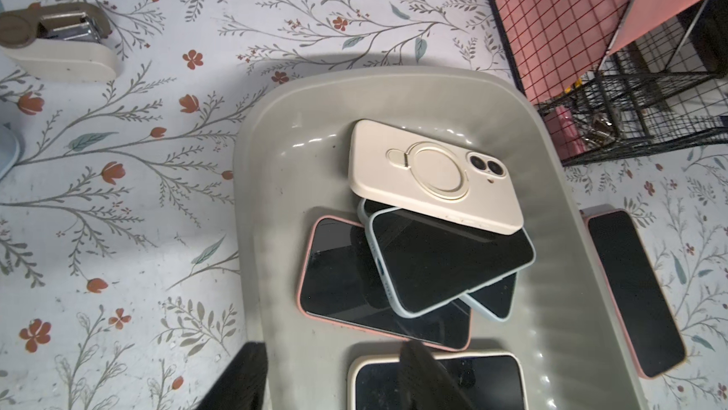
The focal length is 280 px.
- Quick one: lateral offset from the jaws to the cream phone at column 434, row 177? Give it in mm. Use signs: + is left.
= -88
- What is the depth gap between the gripper fingertips and the cream phone at column 434, row 177, along the approach direction only? Give it in mm.
= 154
